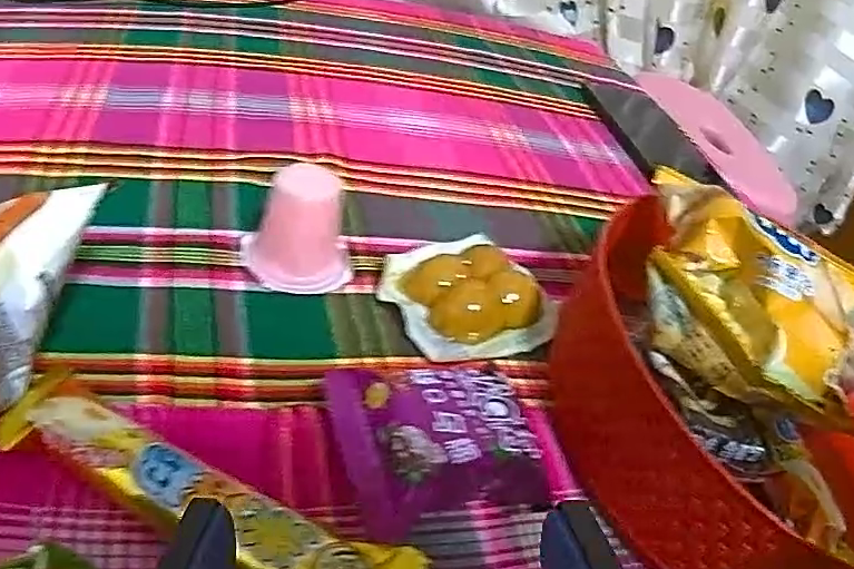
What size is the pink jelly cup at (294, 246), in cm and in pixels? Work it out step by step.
Actual span ≈ 5.1 cm
Endpoints: (286, 167), (299, 294)
Span in the image = √((299 - 286)² + (294 - 167)²) = 128 px
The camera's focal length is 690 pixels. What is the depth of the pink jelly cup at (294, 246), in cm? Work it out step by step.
Distance = focal length × actual span / span in the image = 690 × 5.1 / 128 = 27.5 cm
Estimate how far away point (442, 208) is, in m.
0.35
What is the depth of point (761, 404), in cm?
22.6
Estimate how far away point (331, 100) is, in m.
0.41
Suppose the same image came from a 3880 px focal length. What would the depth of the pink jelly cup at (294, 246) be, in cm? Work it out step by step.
Distance = focal length × actual span / span in the image = 3880 × 5.1 / 128 = 154.6 cm
